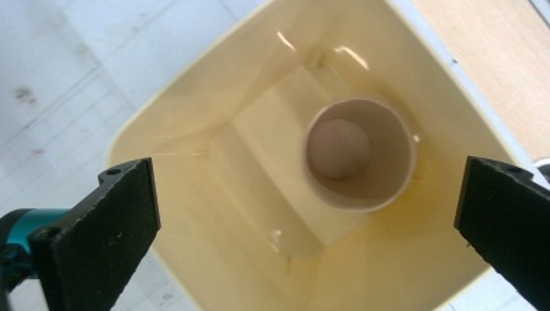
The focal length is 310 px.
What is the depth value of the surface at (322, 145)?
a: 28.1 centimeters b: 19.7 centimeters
a
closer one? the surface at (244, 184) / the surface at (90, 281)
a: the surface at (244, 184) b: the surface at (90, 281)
b
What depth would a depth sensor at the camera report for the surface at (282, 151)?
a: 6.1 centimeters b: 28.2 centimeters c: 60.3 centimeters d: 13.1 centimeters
b
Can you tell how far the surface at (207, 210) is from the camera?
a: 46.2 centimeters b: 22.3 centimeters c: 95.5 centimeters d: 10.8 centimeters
b
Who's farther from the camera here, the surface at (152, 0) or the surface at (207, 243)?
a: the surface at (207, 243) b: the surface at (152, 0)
b
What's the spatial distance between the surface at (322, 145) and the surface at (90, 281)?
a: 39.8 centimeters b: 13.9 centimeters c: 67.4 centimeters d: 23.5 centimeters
d
